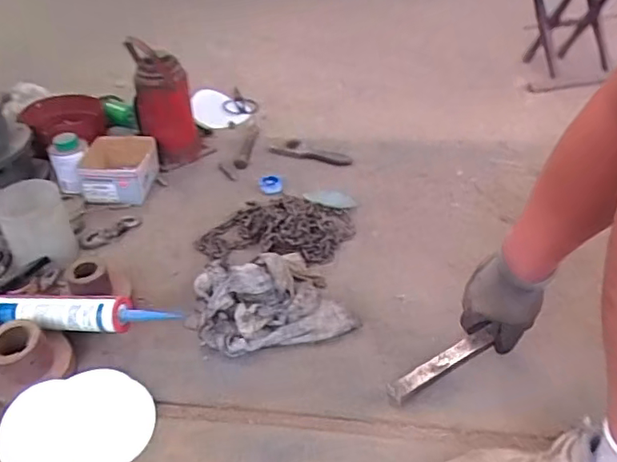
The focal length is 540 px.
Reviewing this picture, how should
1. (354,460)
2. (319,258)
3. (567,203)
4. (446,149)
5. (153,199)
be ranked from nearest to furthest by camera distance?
(567,203) < (354,460) < (319,258) < (153,199) < (446,149)

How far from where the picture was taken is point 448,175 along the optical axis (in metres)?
1.238

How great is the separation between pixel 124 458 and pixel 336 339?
340 millimetres

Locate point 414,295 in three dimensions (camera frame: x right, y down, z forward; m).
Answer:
(0.176, 0.107, 0.909)

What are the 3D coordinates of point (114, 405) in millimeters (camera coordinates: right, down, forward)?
(-267, 241, 727)

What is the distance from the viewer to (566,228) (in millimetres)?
566

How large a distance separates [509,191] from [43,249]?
952 mm

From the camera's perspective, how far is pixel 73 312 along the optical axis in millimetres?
776

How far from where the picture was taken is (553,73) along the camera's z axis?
164.5cm

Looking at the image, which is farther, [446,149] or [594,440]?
[446,149]

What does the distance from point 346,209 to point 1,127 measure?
0.742m

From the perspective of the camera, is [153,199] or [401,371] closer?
[401,371]

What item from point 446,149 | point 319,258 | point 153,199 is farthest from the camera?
point 446,149

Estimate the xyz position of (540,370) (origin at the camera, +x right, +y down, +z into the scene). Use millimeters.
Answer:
(323, 195, 775)

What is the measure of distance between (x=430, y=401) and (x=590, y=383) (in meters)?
0.217

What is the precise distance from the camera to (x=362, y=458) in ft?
2.238

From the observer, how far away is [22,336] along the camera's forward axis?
0.739 metres

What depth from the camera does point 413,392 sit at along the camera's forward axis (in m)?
0.730

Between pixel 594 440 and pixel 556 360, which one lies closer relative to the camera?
pixel 594 440

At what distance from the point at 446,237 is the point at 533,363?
13.01 inches

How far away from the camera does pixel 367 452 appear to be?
2.262 feet

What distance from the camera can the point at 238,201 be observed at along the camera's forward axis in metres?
1.176

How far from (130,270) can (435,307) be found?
53.7cm
